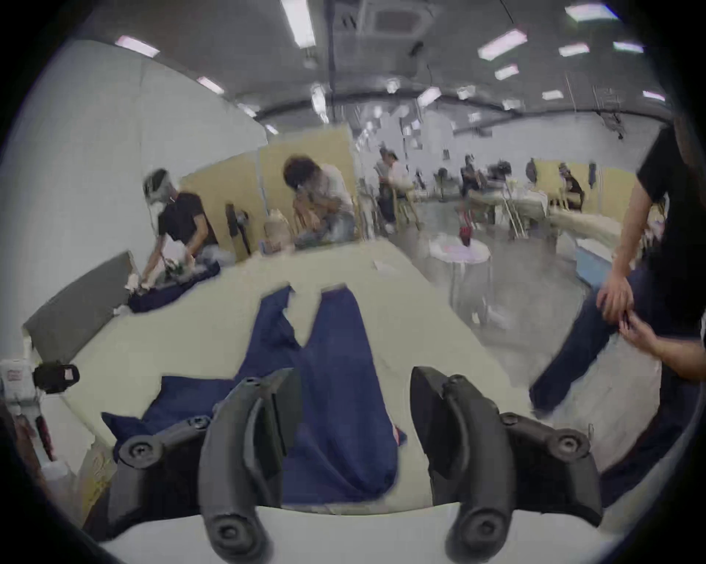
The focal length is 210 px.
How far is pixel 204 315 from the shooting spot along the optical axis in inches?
26.61

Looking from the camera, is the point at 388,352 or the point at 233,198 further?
the point at 233,198

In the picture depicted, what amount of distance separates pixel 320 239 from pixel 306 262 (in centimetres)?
65.2

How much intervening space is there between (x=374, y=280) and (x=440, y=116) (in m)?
8.706

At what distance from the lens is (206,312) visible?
2.281ft

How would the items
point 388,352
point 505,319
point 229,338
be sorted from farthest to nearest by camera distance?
point 505,319 → point 229,338 → point 388,352

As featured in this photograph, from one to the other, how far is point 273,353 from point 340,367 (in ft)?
0.569

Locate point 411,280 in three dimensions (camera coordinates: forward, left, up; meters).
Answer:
(0.723, -0.206, 0.007)

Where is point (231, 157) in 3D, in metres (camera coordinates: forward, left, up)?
(1.727, 1.289, 1.333)

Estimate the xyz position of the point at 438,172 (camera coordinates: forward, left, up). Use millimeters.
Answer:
(6331, -3019, 3862)

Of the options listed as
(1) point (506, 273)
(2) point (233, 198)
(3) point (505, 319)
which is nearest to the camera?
(3) point (505, 319)

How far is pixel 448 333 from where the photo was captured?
45.4cm

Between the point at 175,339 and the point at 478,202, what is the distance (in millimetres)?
4551

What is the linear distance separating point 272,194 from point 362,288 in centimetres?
180.8

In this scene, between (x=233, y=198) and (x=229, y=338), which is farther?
(x=233, y=198)

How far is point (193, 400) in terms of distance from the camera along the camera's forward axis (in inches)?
12.86

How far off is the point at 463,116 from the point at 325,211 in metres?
8.565

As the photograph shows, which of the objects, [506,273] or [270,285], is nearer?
[270,285]

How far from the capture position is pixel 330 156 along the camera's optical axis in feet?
5.917

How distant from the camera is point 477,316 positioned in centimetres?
116.8

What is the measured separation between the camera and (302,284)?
810 millimetres

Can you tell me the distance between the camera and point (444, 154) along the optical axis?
648.7cm

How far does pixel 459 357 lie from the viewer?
0.384m
